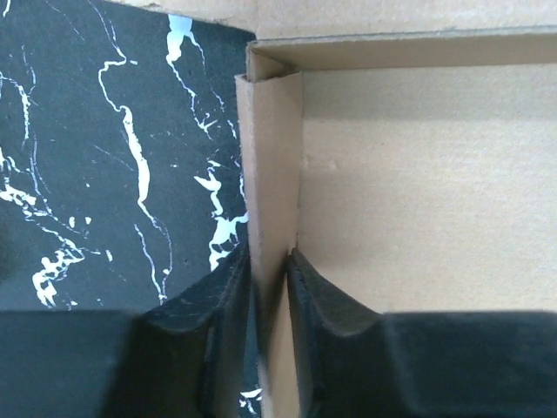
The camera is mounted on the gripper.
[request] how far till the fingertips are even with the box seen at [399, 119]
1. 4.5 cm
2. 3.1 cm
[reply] 2.
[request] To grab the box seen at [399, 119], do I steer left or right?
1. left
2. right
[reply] 2.
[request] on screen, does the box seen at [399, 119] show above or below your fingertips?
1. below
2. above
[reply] 2.
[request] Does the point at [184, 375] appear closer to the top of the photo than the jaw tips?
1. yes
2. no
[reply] 2.
